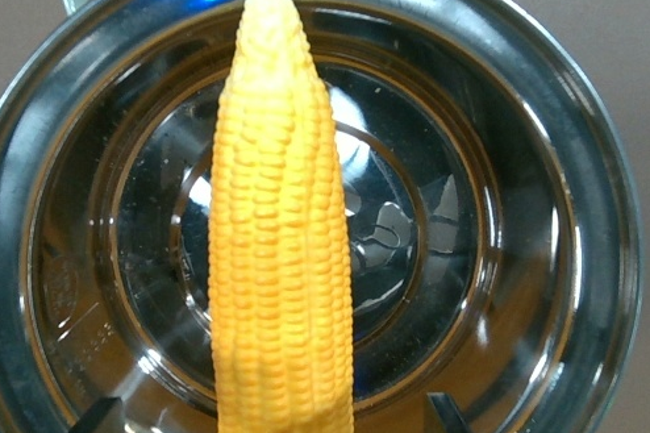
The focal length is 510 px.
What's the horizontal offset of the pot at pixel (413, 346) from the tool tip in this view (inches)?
2.8 in to the right

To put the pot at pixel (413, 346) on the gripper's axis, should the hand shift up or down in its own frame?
down

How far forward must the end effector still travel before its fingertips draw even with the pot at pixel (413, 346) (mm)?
123 mm

